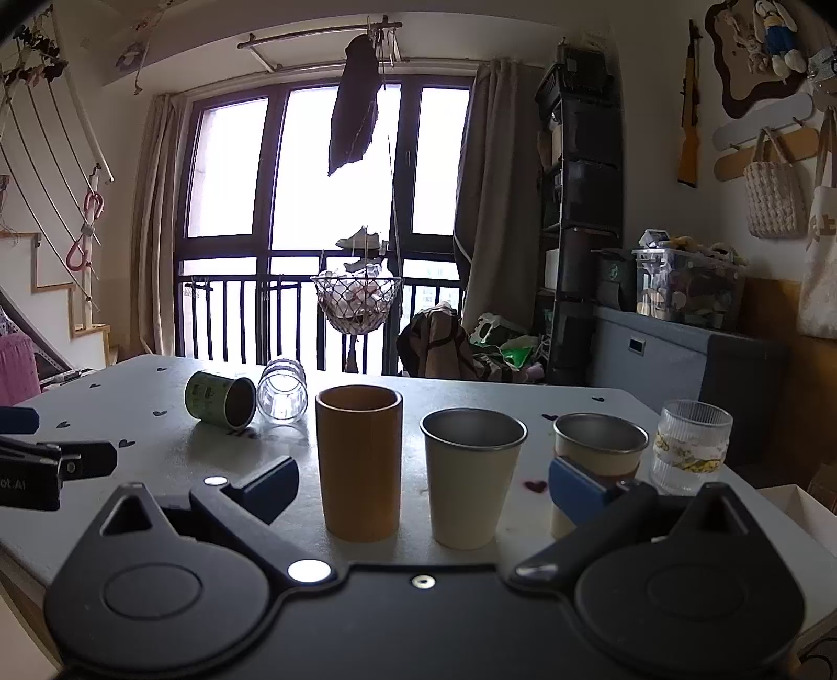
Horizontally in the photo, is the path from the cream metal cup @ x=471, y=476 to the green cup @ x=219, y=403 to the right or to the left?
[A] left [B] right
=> [A]
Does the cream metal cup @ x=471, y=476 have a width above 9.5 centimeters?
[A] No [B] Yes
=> [A]
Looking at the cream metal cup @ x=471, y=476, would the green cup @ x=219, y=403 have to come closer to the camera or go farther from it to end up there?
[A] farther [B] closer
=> [B]
